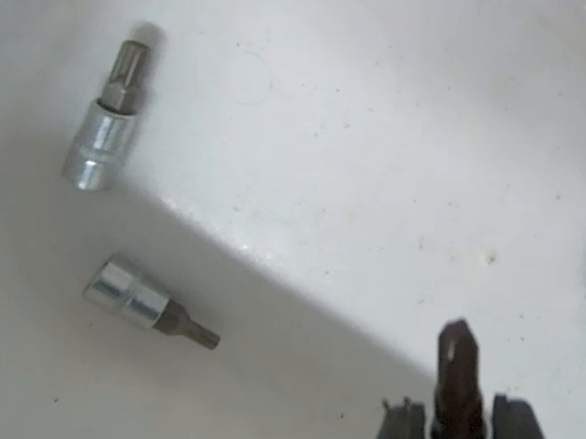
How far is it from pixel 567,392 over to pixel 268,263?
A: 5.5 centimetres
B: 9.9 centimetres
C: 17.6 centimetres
B
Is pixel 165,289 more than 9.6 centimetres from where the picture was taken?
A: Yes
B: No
A
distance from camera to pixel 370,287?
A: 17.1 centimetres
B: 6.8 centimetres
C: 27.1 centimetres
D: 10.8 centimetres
A
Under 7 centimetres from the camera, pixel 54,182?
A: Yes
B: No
B
